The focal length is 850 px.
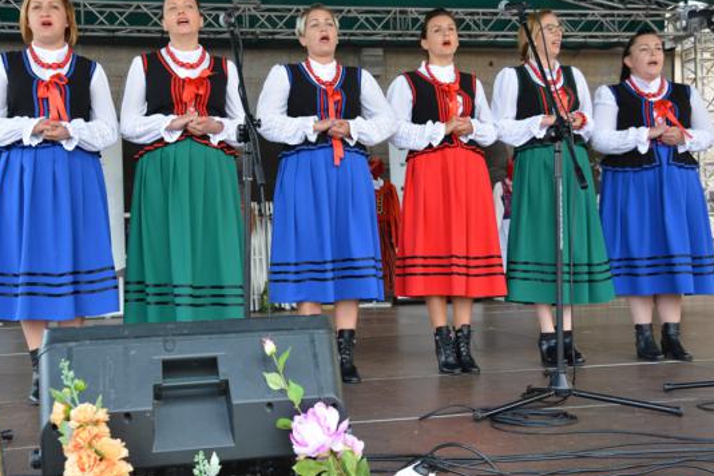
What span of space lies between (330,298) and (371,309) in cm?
481

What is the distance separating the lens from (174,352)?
156 cm

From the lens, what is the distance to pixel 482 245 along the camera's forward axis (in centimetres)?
334

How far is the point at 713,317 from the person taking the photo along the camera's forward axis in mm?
5667

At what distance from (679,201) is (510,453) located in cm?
200

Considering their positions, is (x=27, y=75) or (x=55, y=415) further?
(x=27, y=75)

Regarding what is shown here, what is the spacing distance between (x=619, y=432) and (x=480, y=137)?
1.47 meters

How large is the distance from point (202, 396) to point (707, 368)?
2.42 m

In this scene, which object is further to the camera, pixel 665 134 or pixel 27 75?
pixel 665 134

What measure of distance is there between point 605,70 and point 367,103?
659 centimetres

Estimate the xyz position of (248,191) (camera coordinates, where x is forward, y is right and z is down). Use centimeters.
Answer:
(232, -30, -13)

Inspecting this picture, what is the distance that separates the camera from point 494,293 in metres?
3.30

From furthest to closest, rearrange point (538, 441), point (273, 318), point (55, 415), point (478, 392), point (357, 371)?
point (357, 371)
point (478, 392)
point (538, 441)
point (273, 318)
point (55, 415)

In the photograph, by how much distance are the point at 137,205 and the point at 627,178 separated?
6.73 feet

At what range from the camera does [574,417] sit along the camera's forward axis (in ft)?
7.84

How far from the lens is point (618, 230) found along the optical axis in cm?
372

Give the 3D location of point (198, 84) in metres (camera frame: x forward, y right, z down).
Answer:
(3.11, -0.58, -0.56)

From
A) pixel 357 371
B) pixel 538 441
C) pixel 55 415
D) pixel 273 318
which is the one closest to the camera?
pixel 55 415

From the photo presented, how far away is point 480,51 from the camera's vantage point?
29.8 feet

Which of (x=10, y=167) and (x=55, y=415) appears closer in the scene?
(x=55, y=415)

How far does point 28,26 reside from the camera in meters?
2.98

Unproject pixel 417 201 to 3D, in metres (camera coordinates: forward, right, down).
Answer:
(3.36, 0.24, -0.15)

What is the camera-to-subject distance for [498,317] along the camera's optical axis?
6.25m
